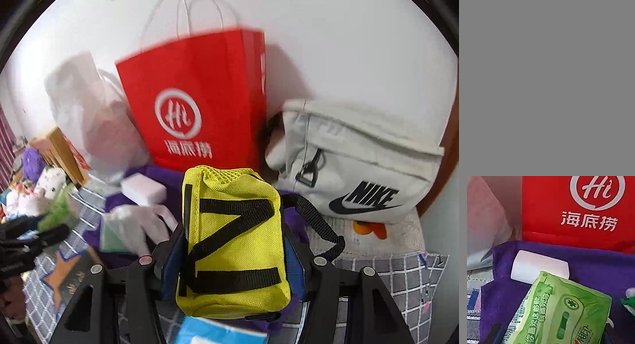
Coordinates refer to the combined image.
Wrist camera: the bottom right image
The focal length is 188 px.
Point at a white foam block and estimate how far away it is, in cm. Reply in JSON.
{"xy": [540, 265], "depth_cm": 26.1}
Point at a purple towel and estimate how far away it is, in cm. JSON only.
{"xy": [616, 271], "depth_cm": 34.8}
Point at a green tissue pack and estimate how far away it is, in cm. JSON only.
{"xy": [555, 335], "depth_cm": 9.8}
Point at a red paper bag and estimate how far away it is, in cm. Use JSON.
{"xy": [595, 180], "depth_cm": 24.4}
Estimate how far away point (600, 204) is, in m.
0.277
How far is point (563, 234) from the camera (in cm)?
32.6
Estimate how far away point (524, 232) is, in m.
0.329
